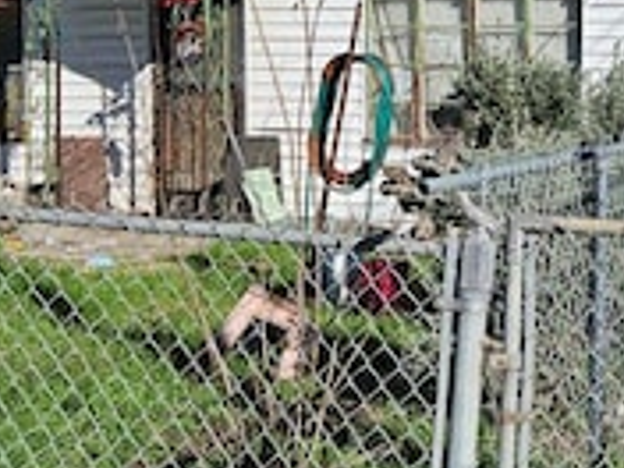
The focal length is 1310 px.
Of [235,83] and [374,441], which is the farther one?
[235,83]

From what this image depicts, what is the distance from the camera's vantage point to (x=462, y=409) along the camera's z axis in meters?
2.39

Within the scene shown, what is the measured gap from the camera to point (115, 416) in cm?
512

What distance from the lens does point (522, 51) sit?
37.2 ft

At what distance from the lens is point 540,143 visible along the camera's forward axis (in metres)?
6.48

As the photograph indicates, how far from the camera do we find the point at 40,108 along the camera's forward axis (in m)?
12.9

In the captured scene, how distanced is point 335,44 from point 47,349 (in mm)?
6019

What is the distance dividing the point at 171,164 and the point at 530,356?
1012 cm

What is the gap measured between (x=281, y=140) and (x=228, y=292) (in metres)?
5.08

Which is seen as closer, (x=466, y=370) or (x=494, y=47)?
(x=466, y=370)

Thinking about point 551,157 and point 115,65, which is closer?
point 551,157

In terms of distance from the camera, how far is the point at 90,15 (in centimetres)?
1264

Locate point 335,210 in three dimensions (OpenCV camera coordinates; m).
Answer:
(0.23, -0.21, 12.00)

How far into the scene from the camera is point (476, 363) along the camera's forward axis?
2.41 meters

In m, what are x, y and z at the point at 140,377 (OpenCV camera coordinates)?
(-0.73, 0.62, 5.99)

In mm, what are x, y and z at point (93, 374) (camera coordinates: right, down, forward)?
(-929, 600, 5978)

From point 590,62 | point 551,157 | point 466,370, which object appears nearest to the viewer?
point 466,370

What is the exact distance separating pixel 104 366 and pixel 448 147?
5355 mm

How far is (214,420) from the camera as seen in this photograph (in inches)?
197

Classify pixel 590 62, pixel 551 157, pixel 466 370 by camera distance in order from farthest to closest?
pixel 590 62 > pixel 551 157 > pixel 466 370

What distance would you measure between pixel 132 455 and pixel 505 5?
24.6 feet

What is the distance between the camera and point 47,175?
12855mm

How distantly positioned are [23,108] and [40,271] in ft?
16.4
